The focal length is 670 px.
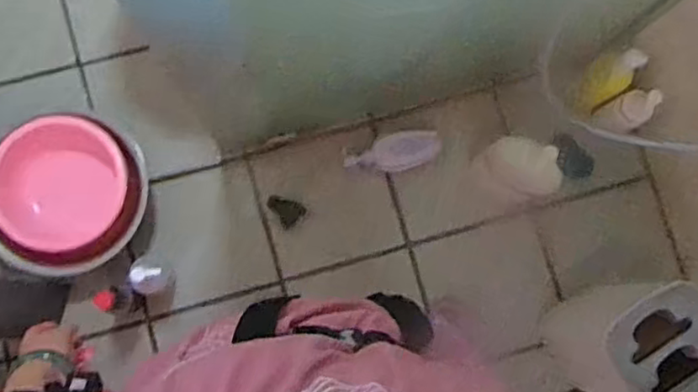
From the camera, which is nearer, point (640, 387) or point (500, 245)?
point (640, 387)

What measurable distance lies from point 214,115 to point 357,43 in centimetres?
35.1

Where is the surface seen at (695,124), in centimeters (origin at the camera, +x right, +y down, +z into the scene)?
(69.3, -14.2, 133.2)

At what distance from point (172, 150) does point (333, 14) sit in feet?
1.505

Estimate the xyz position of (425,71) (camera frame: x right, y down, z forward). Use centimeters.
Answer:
(17.1, -28.1, 150.0)

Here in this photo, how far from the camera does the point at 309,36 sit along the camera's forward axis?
141.0 centimetres

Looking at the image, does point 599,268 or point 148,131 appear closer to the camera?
point 148,131

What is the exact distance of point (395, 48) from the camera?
146.4cm

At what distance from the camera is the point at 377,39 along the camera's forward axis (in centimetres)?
144.3

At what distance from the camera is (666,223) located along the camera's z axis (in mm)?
1527

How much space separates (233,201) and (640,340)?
0.898 metres

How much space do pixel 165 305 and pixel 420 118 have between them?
73.2cm

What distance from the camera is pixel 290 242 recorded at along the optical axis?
5.144 ft

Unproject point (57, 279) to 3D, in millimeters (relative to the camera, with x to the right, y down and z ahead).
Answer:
(-606, 174, 1388)

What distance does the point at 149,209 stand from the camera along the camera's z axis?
4.897 feet

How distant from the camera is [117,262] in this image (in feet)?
4.739

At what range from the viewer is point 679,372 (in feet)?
3.832

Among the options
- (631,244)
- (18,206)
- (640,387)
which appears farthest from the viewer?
(631,244)

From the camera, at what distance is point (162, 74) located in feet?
4.513

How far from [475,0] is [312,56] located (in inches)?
14.41

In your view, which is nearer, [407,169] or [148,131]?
[148,131]

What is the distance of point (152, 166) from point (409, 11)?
648 mm

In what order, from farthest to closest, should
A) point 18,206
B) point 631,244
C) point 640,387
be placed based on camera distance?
point 631,244 > point 18,206 > point 640,387
